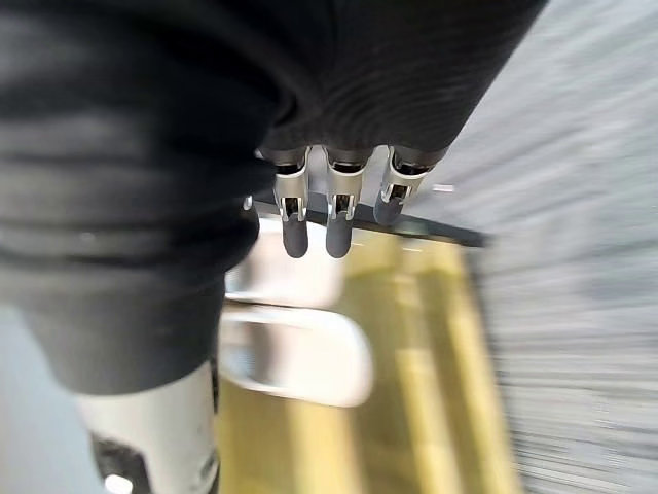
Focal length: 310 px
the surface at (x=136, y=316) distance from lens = 5 cm
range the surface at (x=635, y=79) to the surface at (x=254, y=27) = 68 cm
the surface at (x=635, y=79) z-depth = 45 cm
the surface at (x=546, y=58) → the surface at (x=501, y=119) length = 11 cm
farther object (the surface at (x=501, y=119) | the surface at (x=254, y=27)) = the surface at (x=501, y=119)
